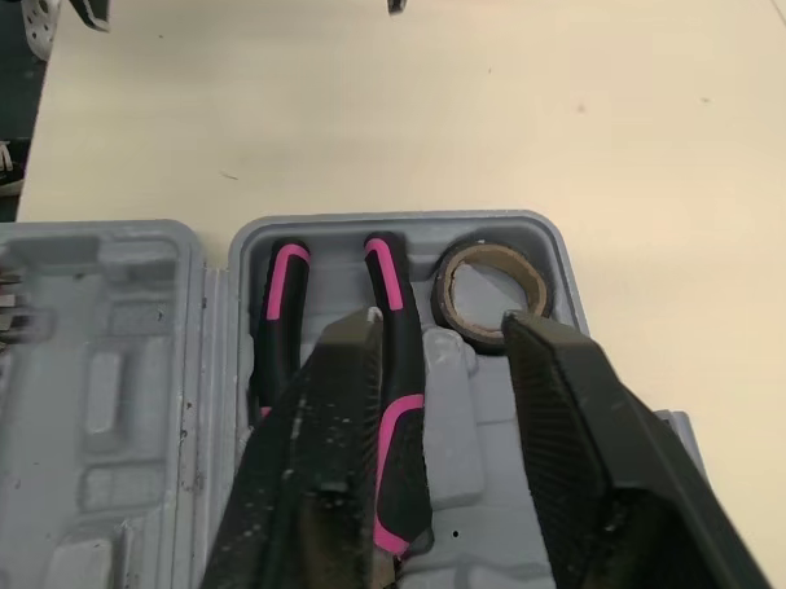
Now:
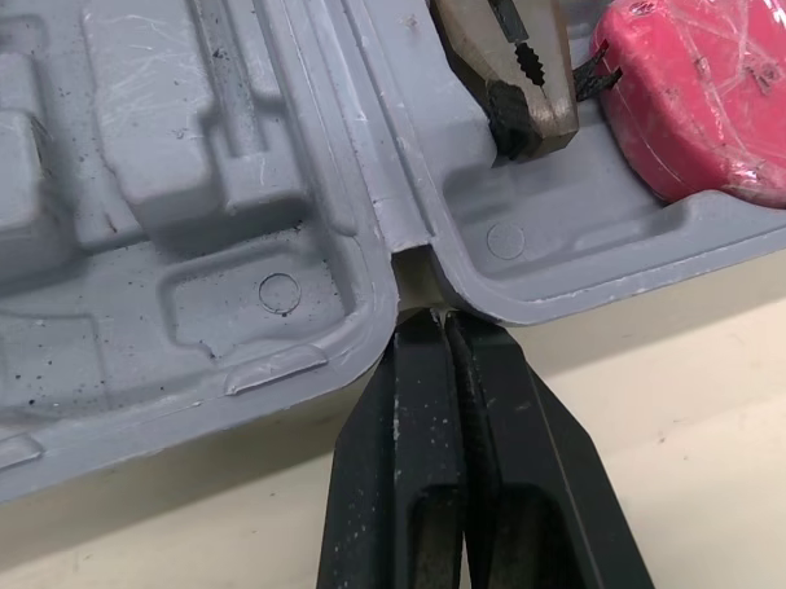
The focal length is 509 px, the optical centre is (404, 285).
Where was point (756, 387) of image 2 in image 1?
out of view
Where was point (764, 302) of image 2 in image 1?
out of view
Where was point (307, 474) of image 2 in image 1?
out of view
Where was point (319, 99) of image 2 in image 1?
out of view
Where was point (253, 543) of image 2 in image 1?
out of view
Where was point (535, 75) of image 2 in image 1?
out of view
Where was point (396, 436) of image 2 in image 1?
on the gripper
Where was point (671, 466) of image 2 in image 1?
out of view
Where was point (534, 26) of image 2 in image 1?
out of view
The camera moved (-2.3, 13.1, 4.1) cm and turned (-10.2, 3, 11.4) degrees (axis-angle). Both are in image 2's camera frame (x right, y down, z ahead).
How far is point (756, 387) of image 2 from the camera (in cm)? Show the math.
Match in image 1: out of view, so can't triangulate
Depth ≈ 10.7 cm
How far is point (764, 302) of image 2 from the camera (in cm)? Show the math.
Match in image 1: out of view, so can't triangulate
Depth ≈ 11.2 cm
